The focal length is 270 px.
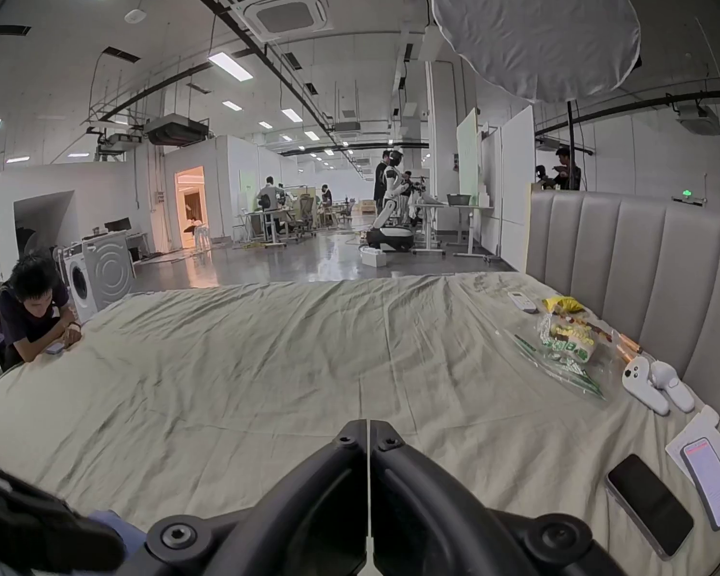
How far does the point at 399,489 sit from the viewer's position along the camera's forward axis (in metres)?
0.060

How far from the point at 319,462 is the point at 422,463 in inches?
1.17

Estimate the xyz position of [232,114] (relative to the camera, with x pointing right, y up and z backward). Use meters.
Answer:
(-3.640, 4.978, -6.321)

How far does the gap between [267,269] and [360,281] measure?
3.021 meters

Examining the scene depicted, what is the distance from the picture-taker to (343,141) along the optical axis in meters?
7.084

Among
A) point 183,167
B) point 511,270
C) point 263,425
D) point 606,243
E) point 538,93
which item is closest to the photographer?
point 263,425

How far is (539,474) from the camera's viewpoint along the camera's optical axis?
0.754 ft

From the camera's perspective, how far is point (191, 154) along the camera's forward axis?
19.894 feet

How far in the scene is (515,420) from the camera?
0.324 m

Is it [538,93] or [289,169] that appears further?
[289,169]

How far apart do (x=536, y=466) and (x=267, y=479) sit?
0.334 meters

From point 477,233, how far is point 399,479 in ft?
15.496

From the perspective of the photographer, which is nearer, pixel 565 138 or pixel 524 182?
pixel 524 182

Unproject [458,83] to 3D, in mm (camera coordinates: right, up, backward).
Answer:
(2114, 4599, -4762)

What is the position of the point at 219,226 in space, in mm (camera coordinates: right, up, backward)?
(-3750, 1671, -6617)

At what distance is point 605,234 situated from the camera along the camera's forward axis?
532mm

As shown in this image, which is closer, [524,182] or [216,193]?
[524,182]

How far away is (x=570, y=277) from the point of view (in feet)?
2.311

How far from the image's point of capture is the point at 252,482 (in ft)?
0.844

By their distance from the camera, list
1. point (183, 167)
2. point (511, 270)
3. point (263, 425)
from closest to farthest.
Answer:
point (263, 425), point (511, 270), point (183, 167)

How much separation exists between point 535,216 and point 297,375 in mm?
1006

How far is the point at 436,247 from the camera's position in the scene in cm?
417.3

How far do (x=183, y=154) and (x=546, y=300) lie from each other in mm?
8515
